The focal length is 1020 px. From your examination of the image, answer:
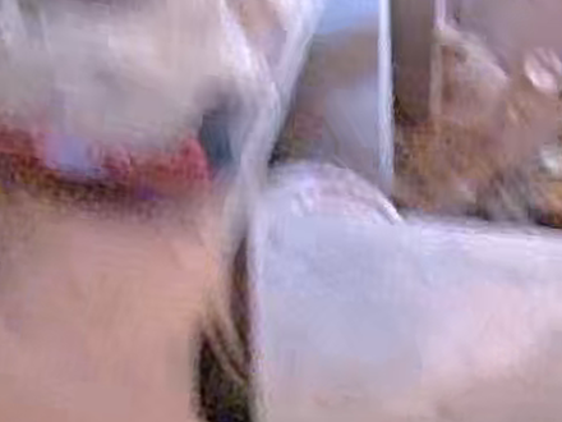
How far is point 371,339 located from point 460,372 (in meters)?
0.078

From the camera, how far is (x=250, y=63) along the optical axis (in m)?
0.338

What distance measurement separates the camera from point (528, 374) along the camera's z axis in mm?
803

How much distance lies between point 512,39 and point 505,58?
2.10 inches

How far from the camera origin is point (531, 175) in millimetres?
964

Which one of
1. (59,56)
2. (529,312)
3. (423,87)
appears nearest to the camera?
(59,56)

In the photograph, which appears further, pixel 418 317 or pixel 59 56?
pixel 418 317

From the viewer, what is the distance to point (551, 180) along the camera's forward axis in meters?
0.951

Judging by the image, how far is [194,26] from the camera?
33.6 centimetres

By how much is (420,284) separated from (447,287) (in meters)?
0.023

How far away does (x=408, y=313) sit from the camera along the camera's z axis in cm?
78.1

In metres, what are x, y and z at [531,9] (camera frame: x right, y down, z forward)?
(0.322, -0.258, 1.281)

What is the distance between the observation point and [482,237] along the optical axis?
833 millimetres

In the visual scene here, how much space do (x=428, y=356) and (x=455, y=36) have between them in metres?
0.549

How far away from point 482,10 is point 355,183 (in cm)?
55.7

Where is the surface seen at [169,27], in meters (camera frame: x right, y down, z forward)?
(-0.036, -0.059, 0.335)

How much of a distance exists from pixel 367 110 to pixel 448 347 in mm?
193

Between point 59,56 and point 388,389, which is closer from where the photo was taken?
point 59,56

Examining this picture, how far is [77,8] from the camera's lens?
33.4cm

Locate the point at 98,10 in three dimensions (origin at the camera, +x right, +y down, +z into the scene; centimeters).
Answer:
(-5.8, -6.4, 33.6)

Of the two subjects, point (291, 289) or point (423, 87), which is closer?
point (291, 289)

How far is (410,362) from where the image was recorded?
2.522ft

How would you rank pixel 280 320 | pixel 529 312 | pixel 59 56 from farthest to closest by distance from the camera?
pixel 529 312 → pixel 280 320 → pixel 59 56
